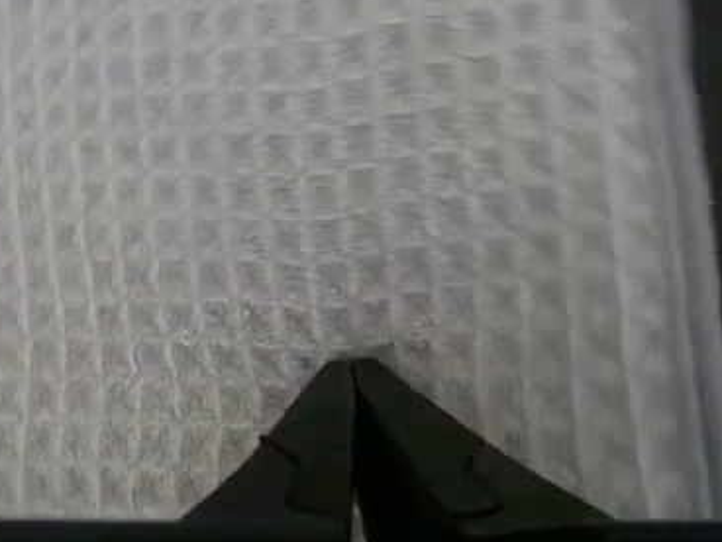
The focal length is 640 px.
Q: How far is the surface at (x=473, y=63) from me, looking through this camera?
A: 102 millimetres
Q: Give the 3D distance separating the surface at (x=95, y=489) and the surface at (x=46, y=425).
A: 15 millimetres
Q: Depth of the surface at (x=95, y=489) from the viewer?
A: 107 millimetres
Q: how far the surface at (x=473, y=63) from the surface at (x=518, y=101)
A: 9 millimetres
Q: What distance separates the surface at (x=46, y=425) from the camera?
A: 108 millimetres
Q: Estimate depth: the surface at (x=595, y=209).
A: 102 millimetres
